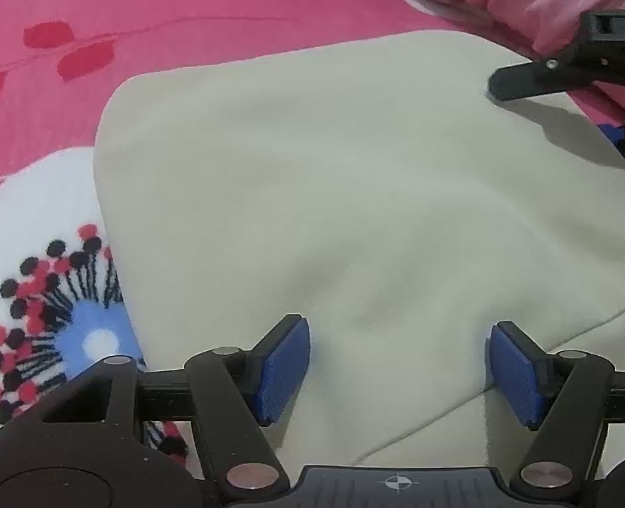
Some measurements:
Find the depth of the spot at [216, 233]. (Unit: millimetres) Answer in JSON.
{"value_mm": 181}
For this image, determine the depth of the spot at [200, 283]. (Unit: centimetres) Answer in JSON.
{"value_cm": 17.4}
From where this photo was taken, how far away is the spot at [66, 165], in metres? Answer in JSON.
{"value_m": 0.259}
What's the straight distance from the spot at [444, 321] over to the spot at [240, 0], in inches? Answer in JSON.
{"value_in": 13.6}
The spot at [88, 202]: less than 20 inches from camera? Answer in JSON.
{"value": true}
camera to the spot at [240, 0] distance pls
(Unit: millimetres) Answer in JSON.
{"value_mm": 389}
